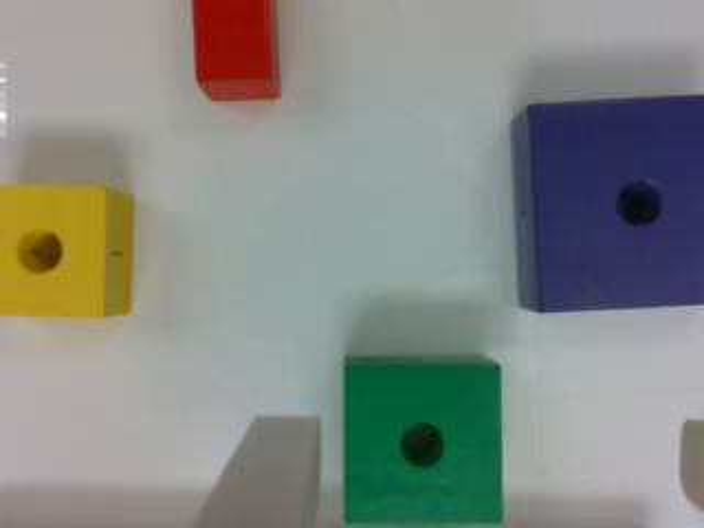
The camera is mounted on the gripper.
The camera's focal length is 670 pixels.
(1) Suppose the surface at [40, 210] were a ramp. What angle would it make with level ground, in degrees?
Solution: 1
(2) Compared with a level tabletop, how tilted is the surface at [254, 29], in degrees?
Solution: 4
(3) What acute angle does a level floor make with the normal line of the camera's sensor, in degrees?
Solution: 90
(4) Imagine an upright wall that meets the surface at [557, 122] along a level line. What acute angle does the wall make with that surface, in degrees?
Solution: 89
